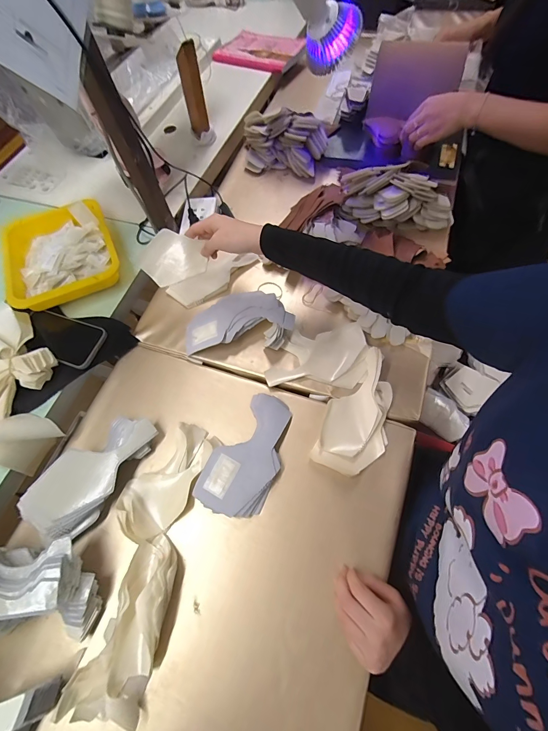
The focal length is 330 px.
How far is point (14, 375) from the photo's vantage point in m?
0.508

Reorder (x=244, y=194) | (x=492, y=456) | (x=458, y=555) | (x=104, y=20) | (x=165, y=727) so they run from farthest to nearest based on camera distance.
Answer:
(x=244, y=194)
(x=104, y=20)
(x=165, y=727)
(x=458, y=555)
(x=492, y=456)

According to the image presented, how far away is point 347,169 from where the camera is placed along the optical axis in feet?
2.437

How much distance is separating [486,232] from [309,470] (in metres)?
0.724

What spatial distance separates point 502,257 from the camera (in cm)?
79.2

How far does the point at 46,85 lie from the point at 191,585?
712mm

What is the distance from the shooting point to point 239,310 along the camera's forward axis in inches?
22.31

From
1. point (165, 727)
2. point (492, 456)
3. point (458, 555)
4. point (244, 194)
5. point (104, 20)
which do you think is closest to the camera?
point (492, 456)

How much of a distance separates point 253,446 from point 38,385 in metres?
0.352

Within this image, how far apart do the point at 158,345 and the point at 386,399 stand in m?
0.405

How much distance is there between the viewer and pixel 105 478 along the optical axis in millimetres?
464

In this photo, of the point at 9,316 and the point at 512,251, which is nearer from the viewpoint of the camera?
the point at 9,316

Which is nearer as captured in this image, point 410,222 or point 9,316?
point 9,316

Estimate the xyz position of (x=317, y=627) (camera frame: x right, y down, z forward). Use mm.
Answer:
(54, 323, 402)

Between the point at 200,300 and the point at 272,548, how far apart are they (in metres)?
0.437

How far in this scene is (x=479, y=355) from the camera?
353 millimetres

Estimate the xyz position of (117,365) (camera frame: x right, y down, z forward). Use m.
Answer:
(-0.281, 0.000, 0.586)

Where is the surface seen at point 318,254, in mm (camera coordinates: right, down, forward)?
(65, -160, 470)

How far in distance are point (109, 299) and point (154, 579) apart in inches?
18.98

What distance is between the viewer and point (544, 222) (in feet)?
2.379

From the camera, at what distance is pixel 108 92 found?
0.446m

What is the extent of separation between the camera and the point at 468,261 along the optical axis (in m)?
0.826

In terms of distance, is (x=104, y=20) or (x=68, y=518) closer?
(x=68, y=518)
